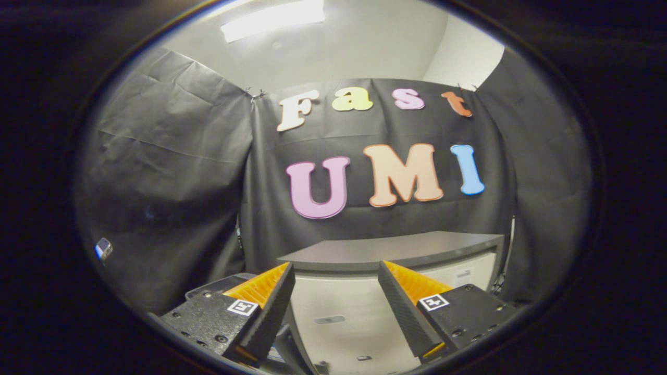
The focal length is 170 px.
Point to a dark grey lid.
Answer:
(396, 249)

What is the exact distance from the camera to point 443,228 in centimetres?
53.0

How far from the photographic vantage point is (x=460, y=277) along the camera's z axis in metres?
0.179

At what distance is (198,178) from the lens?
0.528 m

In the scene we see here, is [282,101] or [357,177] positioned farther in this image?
[282,101]

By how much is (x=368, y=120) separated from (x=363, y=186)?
0.318m

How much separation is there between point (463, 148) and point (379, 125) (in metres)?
0.385

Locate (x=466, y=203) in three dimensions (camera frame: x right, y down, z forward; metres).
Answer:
(0.499, 0.040, 0.530)

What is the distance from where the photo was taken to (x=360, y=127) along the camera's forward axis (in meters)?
0.619

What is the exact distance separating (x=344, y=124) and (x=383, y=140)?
172mm

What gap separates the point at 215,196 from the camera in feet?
1.948

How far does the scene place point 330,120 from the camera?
64.4 centimetres

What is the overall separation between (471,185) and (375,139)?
0.447 meters

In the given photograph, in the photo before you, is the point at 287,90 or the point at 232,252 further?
the point at 287,90

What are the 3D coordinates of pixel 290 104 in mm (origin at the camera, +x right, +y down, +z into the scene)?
(-228, -493, 693)

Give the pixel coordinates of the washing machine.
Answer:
(360,307)

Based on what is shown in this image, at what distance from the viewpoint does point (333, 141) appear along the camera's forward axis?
0.623 meters

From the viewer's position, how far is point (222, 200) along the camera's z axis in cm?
61.9
